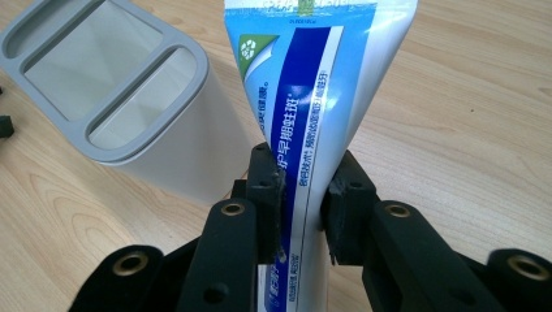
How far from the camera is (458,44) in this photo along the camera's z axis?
24.3 cm

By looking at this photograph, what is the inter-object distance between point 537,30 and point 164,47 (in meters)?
0.292

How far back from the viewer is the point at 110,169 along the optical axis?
263 mm

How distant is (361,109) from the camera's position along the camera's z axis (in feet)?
0.244

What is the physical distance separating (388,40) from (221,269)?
0.205ft

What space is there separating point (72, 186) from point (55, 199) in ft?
0.063

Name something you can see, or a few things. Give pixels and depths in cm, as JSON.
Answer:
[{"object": "toothpaste tube", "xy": [313, 109], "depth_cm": 7.4}]

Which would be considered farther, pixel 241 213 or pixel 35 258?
pixel 35 258

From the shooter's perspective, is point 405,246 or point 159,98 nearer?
point 405,246

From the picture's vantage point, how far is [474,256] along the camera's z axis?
0.184 metres

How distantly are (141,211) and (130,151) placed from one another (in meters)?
0.136

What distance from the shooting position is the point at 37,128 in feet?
0.986

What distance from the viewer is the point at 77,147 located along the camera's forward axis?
13.2 cm

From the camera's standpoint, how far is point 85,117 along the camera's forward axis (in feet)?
0.453

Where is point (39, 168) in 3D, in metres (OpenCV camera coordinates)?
(-0.235, 0.013, 0.280)

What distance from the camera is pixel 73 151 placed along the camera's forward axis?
28.0 cm

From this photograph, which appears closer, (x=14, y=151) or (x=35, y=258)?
(x=35, y=258)

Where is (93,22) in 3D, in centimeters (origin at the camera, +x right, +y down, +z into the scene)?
(-11.7, -8.5, 18.0)
